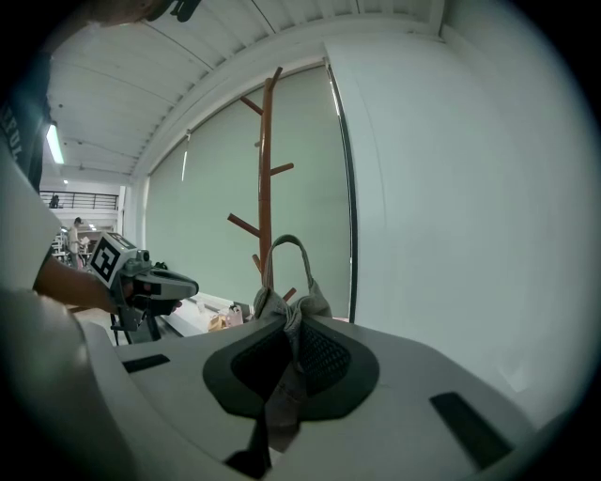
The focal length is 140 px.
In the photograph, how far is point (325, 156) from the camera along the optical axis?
0.793 metres

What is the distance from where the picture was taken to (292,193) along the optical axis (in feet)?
2.856

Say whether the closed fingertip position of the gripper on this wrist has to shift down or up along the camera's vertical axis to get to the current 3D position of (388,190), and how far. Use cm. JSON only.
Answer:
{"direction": "up", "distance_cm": 25.1}

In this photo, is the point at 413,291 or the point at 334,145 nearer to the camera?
the point at 413,291

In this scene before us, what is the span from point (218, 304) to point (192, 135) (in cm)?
210.0

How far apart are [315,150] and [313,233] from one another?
528mm

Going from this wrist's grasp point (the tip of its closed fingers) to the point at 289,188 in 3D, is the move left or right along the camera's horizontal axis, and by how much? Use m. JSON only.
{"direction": "left", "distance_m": 0.060}

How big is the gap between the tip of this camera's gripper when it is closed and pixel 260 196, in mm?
316

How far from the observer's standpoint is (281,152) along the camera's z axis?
0.887 metres

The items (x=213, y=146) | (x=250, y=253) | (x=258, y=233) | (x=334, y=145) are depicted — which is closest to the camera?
(x=258, y=233)

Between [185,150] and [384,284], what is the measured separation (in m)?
2.457

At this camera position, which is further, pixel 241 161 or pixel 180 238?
pixel 180 238

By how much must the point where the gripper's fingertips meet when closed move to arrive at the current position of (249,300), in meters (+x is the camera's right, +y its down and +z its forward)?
(-0.383, 0.395, 0.908)

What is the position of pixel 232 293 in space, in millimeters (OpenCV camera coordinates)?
(-560, 429, 1076)

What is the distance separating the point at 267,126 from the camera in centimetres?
35.6

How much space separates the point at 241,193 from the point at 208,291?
0.982 m

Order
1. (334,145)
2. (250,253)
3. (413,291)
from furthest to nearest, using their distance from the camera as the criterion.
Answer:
(250,253) → (334,145) → (413,291)

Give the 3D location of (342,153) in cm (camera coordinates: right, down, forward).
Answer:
(25.3, -53.1, 75.9)

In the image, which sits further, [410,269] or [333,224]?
[333,224]

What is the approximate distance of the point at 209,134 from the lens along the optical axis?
1.181 meters

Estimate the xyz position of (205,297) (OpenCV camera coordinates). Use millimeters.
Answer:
(-956, 560, 1226)

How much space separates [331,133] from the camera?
0.772 metres

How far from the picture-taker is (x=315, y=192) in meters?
0.821

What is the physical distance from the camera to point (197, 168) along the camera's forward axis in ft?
4.074

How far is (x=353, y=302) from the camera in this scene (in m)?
0.757

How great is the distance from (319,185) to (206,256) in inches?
45.60

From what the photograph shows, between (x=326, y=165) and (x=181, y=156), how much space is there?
198.1cm
